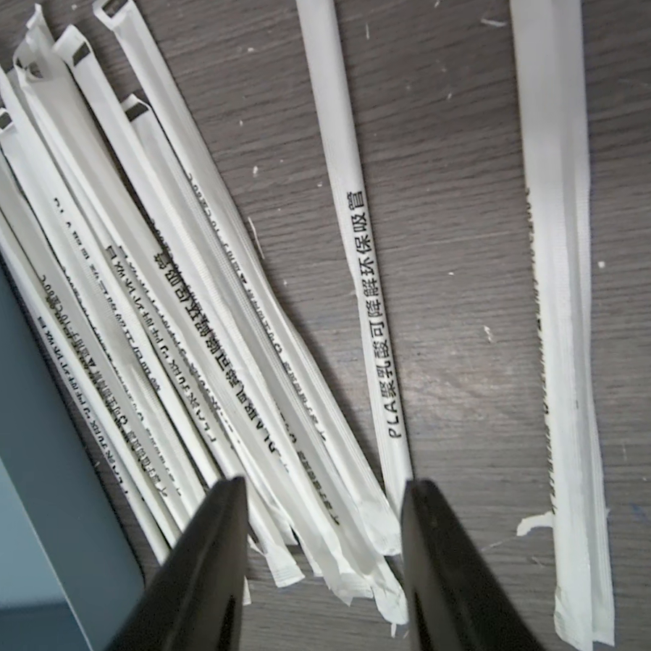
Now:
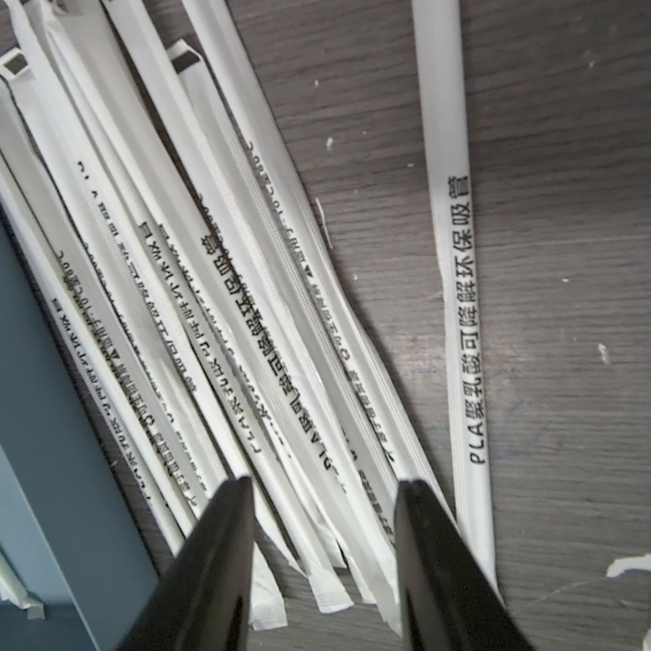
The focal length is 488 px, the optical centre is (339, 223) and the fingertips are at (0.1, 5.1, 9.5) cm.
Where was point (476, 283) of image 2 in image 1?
[378, 280]
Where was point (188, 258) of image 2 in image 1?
[144, 273]
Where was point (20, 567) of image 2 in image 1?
[18, 570]
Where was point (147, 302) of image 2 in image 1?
[115, 314]
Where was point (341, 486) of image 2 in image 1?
[284, 466]
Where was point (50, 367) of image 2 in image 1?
[39, 380]
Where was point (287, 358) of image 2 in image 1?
[232, 355]
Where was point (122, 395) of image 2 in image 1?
[99, 399]
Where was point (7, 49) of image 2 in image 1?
out of view
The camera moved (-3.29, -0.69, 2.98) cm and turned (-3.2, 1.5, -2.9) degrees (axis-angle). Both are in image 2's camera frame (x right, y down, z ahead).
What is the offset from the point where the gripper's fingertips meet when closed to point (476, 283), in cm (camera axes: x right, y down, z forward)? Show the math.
In image 1: (378, 280)
Lens distortion: small
With the camera's turn undone = (378, 280) rotated by (3.2, -1.5, 2.9) degrees = (363, 254)
Disparity in x = 363 - 476 = -113 px
Pixels from centre = 363 - 339 = 24 px
Depth = (focal length * move right - pixels from centre * move ahead) / disparity = (488 * (-3.29) - 24 * 2.98) / (-113) = (-1605.52 - 71.52) / (-113) = -1677.04 / (-113) = 14.8 cm
Right of the camera = (x - centre x) * depth / focal length = (476 - 339) * 14.8 / 488 = 4.2 cm
Down from the camera = (y - centre y) * depth / focal length = (283 - 223) * 14.8 / 488 = 1.8 cm
From the fingertips = (right, down, depth) - fingertips = (4.2, 1.8, 14.8) - (0.1, 5.1, 9.5) = (4.1, -3.3, 5.3) cm
Between the fingers? no
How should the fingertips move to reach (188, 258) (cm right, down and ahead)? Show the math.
In image 1: (144, 273)
Lens distortion: small
With the camera's turn undone = (144, 273) rotated by (3.2, -1.5, 2.9) degrees = (128, 236)
Disparity in x = 128 - 188 = -60 px
Pixels from centre = 128 - 339 = -211 px
Depth = (focal length * move right - pixels from centre * move ahead) / disparity = (488 * (-3.29) - (-211) * 2.98) / (-60) = (-1605.52 - (-628.78)) / (-60) = -976.74 / (-60) = 16.3 cm
Right of the camera = (x - centre x) * depth / focal length = (188 - 339) * 16.3 / 488 = -5.0 cm
Down from the camera = (y - centre y) * depth / focal length = (258 - 223) * 16.3 / 488 = 1.2 cm
From the fingertips = (right, down, depth) - fingertips = (-5.0, 1.2, 16.3) - (0.1, 5.1, 9.5) = (-5.1, -3.9, 6.8) cm
Between the fingers? no
